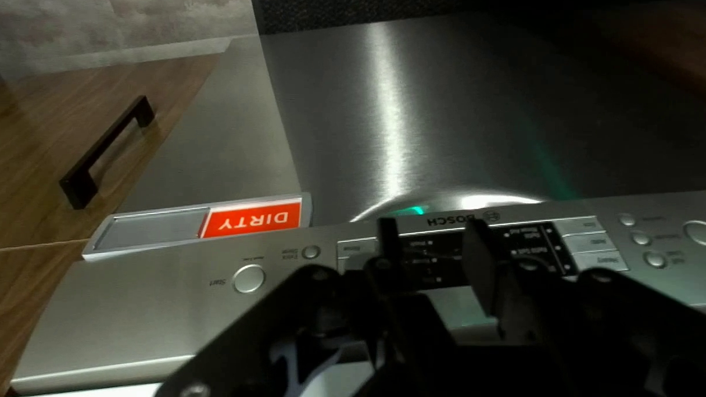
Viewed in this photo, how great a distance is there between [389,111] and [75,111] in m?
0.507

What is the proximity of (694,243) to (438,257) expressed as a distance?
163mm

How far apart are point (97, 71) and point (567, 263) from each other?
0.917 metres

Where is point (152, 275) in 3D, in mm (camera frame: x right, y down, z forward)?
(-141, 54, 299)

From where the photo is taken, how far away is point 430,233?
0.297 metres

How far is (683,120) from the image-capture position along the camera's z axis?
42.8cm

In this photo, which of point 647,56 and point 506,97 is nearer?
point 506,97

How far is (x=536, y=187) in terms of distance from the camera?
1.164ft

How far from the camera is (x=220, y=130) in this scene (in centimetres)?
50.7

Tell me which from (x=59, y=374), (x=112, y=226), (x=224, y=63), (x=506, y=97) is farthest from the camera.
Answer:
(x=224, y=63)

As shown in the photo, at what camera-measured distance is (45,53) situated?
0.946 meters

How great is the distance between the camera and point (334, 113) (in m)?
0.516

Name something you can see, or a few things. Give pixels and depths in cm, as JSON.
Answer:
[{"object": "dark display", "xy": [437, 261], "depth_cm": 28.0}, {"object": "red DIRTY sign", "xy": [251, 218], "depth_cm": 34.5}, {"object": "smaller round button", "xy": [311, 251], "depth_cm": 29.5}, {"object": "round Start button", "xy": [248, 279], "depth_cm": 28.4}]

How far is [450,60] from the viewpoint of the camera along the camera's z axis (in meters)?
0.637

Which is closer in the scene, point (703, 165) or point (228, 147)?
point (703, 165)

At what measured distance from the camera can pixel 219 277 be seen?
0.289m

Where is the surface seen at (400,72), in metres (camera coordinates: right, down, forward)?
(0.068, -0.182, 0.615)

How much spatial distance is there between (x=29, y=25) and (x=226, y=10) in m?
0.421
